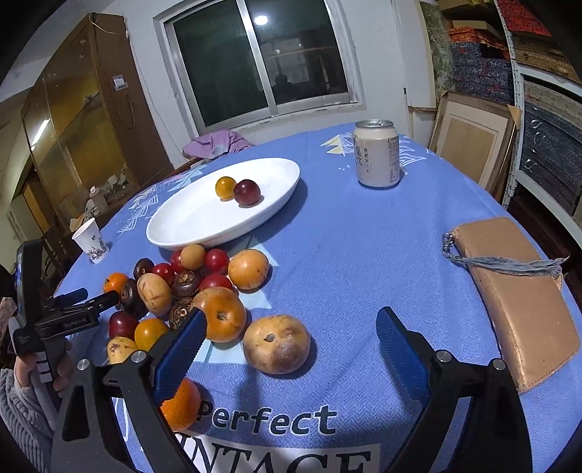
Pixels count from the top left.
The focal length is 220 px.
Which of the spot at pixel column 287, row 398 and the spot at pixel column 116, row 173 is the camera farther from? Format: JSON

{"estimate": "spot at pixel column 116, row 173"}

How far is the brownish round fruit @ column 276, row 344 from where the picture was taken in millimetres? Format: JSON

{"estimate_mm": 128}

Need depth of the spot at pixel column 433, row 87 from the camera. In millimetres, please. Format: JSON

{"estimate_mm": 937}

